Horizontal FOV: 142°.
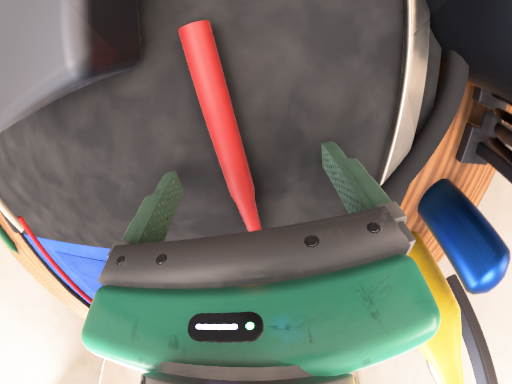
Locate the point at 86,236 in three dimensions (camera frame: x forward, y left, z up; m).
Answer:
(0.224, 0.245, -0.064)

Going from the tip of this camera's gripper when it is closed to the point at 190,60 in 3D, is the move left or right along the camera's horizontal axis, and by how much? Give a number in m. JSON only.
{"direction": "left", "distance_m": 0.033}

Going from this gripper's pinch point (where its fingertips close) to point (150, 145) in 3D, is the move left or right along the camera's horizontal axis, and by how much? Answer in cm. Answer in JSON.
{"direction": "left", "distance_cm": 8.1}

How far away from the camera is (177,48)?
0.110 m

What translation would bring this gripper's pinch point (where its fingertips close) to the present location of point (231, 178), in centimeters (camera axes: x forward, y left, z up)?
(-0.1, 1.2, -0.8)

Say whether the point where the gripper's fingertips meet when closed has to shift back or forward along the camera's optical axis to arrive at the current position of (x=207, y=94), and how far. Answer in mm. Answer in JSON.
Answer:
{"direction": "back", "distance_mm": 38}

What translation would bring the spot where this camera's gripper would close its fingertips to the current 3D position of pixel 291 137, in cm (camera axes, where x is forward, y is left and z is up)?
(0.1, -3.3, 2.3)

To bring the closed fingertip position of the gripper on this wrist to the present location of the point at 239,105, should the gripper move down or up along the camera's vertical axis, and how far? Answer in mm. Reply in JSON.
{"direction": "up", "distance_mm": 43}

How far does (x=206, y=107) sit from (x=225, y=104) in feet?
0.040

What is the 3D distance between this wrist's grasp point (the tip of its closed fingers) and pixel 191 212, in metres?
0.082

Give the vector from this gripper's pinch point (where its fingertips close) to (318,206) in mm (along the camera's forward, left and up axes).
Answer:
(43, -66, -32)

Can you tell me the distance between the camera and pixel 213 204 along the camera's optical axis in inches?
7.49

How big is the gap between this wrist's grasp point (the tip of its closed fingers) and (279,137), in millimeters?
33

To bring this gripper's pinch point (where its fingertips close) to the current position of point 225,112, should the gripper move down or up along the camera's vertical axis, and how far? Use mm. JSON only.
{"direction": "up", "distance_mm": 32}

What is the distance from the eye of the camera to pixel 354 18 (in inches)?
3.77

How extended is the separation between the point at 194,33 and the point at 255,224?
6.16 inches

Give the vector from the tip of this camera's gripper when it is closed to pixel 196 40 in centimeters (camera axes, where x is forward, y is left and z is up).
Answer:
(-5.8, 2.8, 6.9)

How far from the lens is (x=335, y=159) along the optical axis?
119mm

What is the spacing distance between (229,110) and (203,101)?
0.058 ft

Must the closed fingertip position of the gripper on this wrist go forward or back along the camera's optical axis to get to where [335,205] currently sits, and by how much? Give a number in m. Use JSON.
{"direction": "forward", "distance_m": 0.043}
